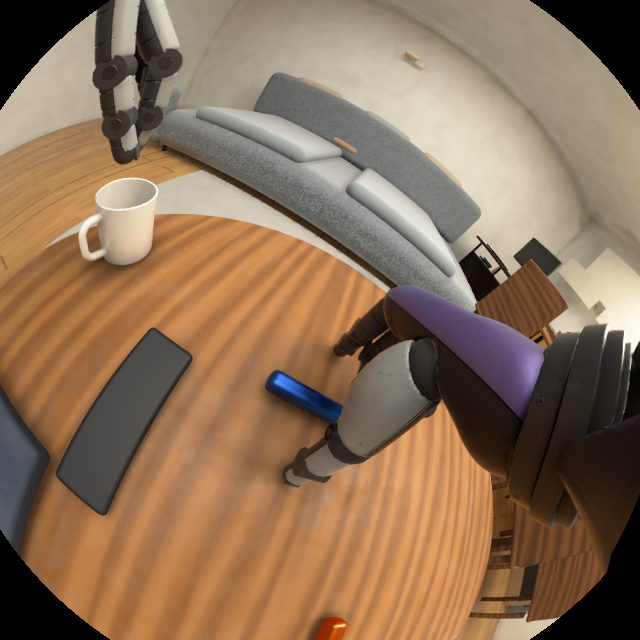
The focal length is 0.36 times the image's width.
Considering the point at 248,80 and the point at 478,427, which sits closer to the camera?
the point at 478,427

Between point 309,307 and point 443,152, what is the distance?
10.039 ft

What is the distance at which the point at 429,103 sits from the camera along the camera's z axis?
5.416 feet

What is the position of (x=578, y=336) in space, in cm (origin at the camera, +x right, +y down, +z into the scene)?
(10.5, 0.7, 5.0)

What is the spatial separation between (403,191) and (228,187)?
189.6cm

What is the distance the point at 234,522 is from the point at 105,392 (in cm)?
18.1

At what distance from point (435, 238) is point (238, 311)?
5.392 ft

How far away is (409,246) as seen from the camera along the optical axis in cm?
133.4

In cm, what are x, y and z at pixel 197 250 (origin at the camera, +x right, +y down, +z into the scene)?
(-19.7, -11.2, 32.3)

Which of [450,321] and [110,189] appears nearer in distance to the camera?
[450,321]

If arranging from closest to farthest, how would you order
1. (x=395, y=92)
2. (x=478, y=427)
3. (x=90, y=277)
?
(x=478, y=427) → (x=90, y=277) → (x=395, y=92)

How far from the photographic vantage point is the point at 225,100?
204.7 cm

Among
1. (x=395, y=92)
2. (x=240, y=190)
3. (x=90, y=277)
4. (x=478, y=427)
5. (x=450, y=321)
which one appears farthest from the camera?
(x=395, y=92)

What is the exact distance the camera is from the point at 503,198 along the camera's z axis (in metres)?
2.104

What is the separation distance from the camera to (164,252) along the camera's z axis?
28.6cm

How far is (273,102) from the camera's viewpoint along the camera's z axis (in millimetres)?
1766

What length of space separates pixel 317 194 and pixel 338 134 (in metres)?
1.483

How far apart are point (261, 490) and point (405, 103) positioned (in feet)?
11.008

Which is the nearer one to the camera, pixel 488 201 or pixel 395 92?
pixel 395 92

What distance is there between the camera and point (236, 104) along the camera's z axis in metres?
2.094

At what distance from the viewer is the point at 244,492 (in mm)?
181

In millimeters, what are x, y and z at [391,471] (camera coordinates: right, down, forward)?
(106, 225, 280)

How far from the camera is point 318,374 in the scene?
0.318 meters
